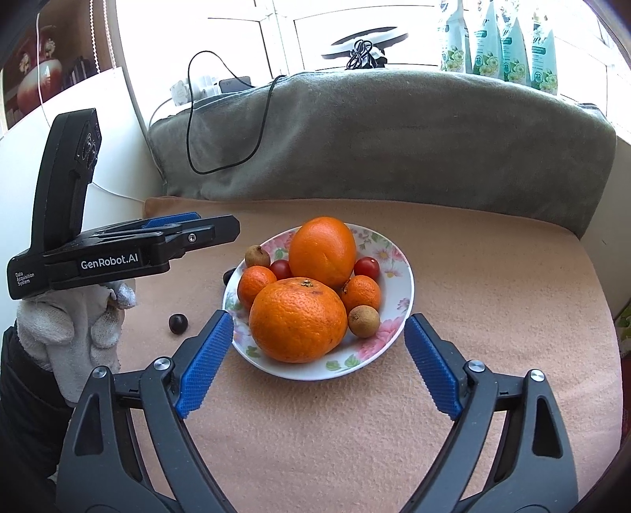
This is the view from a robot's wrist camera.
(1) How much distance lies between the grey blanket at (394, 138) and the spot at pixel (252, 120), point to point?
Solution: ~19.5 centimeters
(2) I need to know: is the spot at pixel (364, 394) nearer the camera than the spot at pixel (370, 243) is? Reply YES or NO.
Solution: YES
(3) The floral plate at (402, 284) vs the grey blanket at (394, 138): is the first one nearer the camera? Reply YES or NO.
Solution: YES
